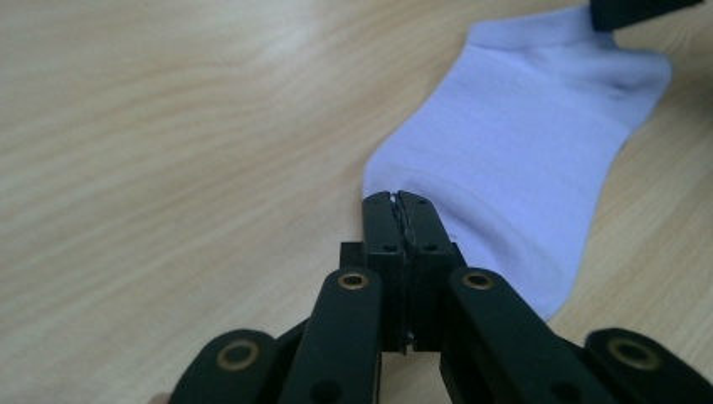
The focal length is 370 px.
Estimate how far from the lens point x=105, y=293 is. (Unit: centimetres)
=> Maybe 10.8 cm.
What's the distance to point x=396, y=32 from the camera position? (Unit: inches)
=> Approximately 7.5 in.
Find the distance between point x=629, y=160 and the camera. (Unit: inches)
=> The camera is 6.3 in from point x=629, y=160.
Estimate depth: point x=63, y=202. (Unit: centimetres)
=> Estimated at 12.1 cm.
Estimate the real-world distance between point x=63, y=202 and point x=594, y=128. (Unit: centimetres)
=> Roughly 21.5 cm in a straight line.
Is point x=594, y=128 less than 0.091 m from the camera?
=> No.
